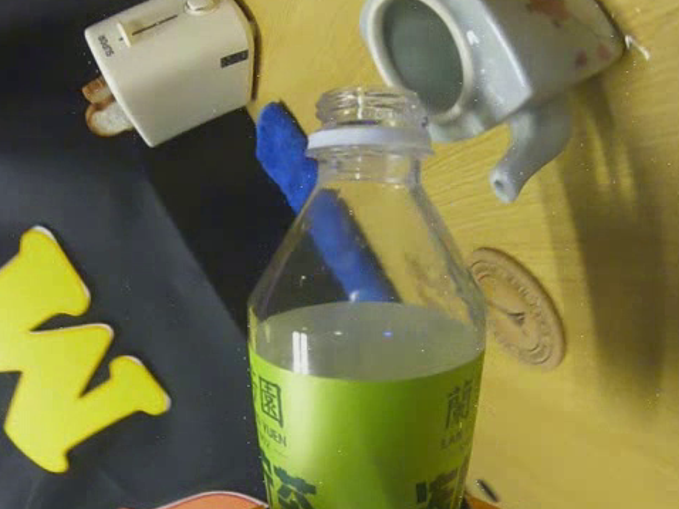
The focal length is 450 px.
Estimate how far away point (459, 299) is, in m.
0.10
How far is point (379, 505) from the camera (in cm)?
9.7
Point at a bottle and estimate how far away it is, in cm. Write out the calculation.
Position in the image: (368, 303)
Endpoints: (252, 370), (480, 370)
Apparent size = 480 - 252 = 228 px
Actual size ≈ 5.1 cm
Distance from the camera = focal length * actual size / apparent size = 450 * 5.1 / 228 = 10.1 cm
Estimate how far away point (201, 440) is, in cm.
62.6
